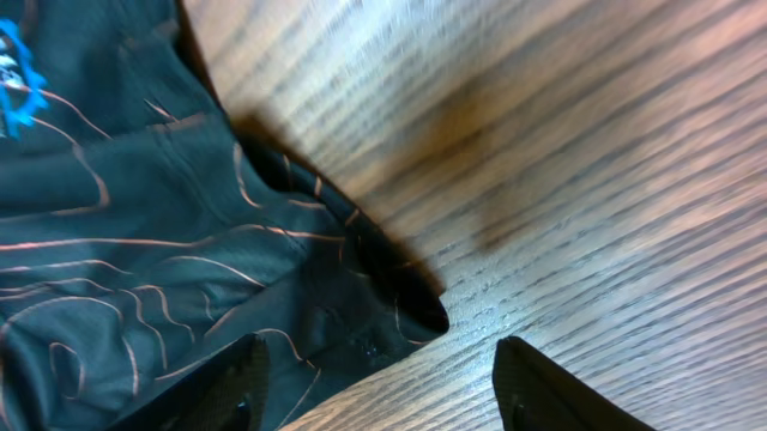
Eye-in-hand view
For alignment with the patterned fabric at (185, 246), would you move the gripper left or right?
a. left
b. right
a.
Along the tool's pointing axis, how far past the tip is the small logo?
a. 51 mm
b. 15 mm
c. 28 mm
a.
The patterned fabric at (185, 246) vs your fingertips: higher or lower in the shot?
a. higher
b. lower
a.
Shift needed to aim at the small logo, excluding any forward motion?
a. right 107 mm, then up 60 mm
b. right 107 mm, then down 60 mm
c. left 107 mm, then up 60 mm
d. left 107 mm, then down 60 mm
c.
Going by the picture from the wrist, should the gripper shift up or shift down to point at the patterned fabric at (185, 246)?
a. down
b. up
b.
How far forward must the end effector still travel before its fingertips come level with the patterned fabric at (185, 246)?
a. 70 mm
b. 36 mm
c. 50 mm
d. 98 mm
b.
